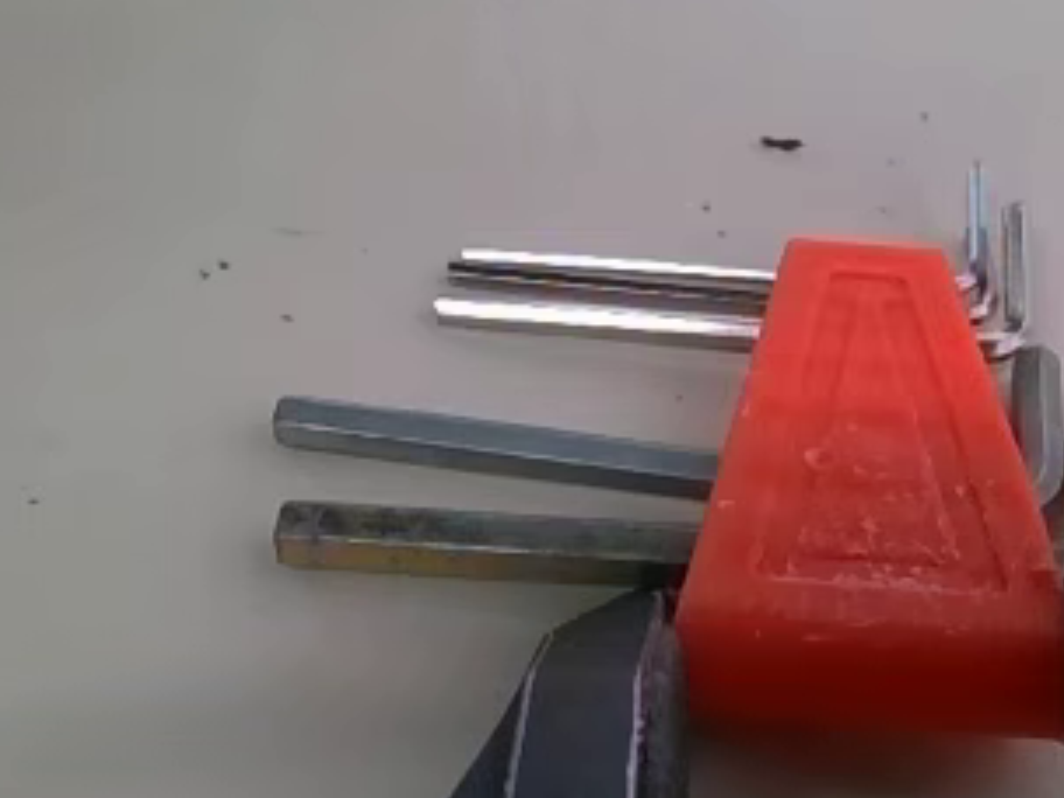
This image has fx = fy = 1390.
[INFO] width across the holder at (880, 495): 2.3 cm
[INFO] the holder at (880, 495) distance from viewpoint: 9.9 cm
